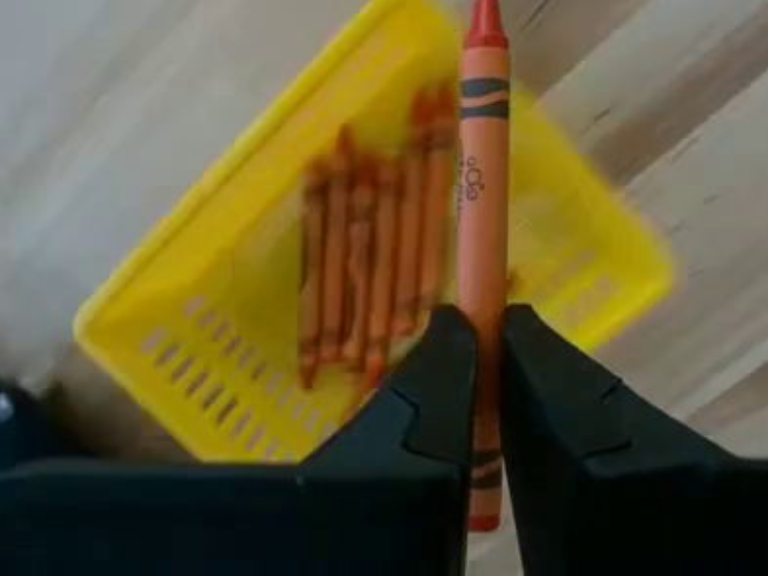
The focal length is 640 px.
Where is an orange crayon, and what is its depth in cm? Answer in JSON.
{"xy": [341, 159], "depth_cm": 23.0}
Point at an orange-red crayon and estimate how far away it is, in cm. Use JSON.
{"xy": [485, 57], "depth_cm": 9.4}
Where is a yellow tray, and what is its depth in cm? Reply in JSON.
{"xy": [184, 325], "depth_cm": 23.3}
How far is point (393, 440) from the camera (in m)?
0.062
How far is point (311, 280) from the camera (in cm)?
24.2
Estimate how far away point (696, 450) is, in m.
0.060
